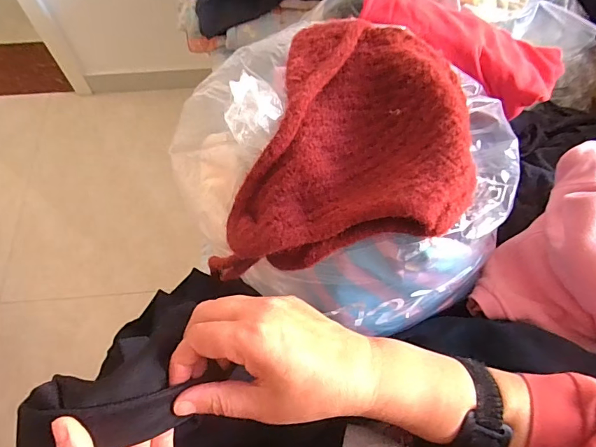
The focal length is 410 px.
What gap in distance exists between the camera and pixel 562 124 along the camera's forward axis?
2.075ft

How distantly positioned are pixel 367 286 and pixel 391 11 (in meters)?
0.334

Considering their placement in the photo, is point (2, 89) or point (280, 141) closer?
point (280, 141)

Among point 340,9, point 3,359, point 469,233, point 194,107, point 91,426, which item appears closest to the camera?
point 91,426

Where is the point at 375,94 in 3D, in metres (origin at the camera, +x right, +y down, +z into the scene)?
(0.081, -0.133, 0.432)

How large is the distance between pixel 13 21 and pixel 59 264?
3.866 ft

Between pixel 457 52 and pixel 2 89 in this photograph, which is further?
pixel 2 89

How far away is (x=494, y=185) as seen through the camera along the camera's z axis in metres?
0.412

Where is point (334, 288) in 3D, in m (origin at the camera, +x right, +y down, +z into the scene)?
(0.041, 0.073, 0.465)

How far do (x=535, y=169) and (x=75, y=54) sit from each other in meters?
1.476

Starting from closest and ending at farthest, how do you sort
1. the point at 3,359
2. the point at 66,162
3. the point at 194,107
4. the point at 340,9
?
the point at 194,107, the point at 340,9, the point at 3,359, the point at 66,162

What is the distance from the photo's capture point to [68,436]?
0.237 m

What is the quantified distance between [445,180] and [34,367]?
1.315m

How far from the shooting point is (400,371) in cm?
27.2

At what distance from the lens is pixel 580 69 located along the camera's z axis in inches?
25.07

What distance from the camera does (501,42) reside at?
0.504 meters

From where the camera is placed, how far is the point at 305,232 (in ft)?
1.301

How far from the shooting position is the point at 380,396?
26.3 centimetres

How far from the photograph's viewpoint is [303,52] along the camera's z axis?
1.462 feet

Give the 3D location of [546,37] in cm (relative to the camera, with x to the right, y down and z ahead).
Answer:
(38.5, -28.7, 64.7)

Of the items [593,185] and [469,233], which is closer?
[469,233]

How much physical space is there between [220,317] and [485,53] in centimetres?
43.3

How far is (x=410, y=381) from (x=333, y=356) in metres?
0.056
